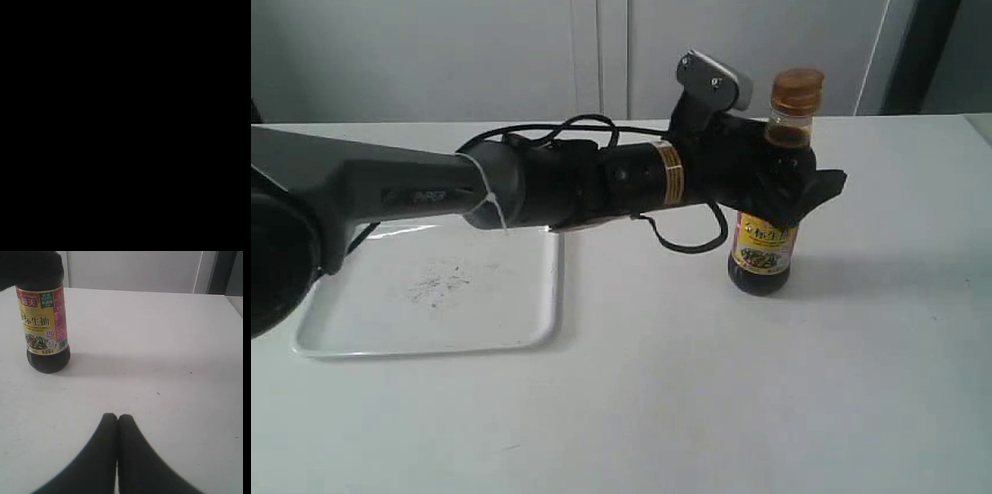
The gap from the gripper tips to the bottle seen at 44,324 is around ten inches.
